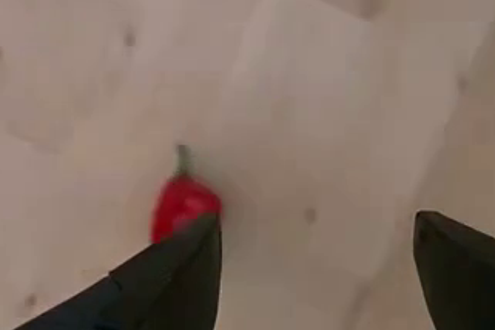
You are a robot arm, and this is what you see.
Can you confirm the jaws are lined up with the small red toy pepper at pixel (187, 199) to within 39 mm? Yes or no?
no
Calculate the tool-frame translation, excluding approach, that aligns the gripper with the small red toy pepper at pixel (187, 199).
45 mm to the left and 27 mm down
